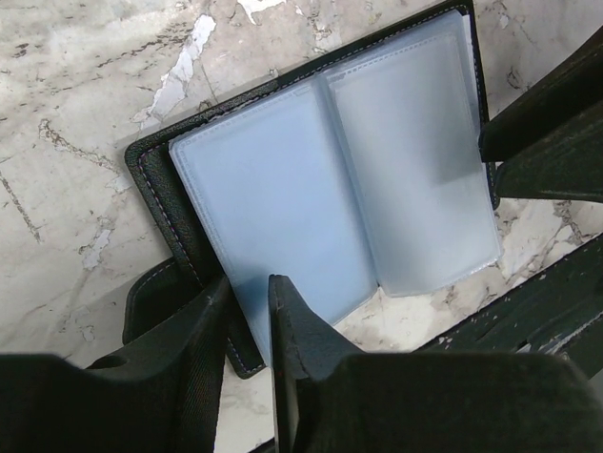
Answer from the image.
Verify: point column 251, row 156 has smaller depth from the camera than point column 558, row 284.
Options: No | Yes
Yes

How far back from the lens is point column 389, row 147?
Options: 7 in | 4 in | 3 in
7 in

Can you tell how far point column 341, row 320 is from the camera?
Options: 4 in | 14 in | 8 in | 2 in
8 in

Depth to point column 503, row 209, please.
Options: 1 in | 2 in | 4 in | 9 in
9 in

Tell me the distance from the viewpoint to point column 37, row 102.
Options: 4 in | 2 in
4 in

